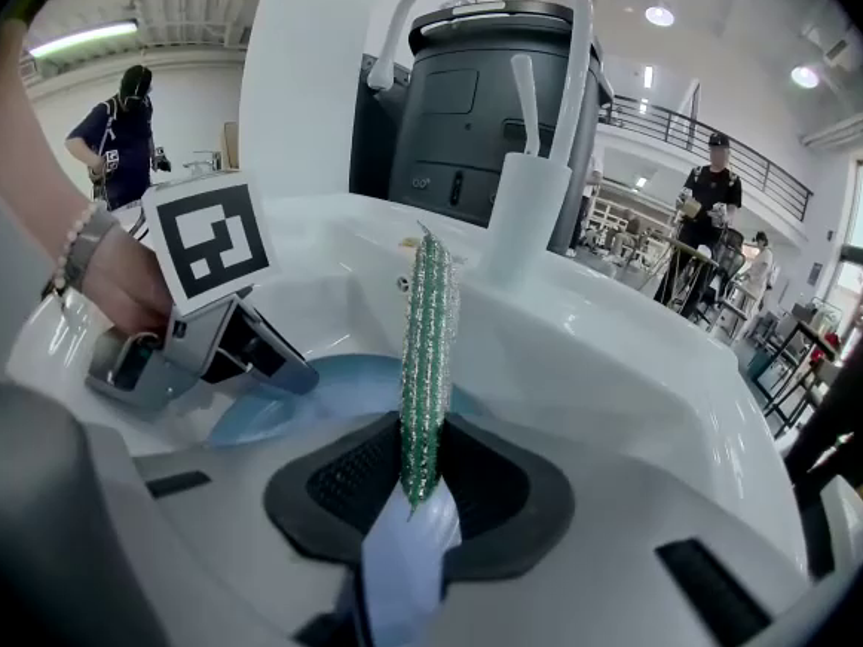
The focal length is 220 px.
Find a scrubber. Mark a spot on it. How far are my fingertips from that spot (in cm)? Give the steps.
Where the fingertips would meet: at (413, 410), depth ≈ 10.7 cm
Scrubber: at (427, 367), depth ≈ 9.9 cm
Ahead = object depth - fingertip depth = 9.9 - 10.7 = -0.8 cm
Right of the fingertips ≈ 0.7 cm
Down from the fingertips ≈ -2.5 cm
Straight-line distance = √(ahead² + right² + down²) = √((-0.8)² + 0.7² + (-2.5)²) = 2.7 cm
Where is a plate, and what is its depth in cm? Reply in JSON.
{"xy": [357, 389], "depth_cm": 22.4}
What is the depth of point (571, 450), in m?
0.152
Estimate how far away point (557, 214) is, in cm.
16.4
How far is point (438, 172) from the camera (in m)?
0.554
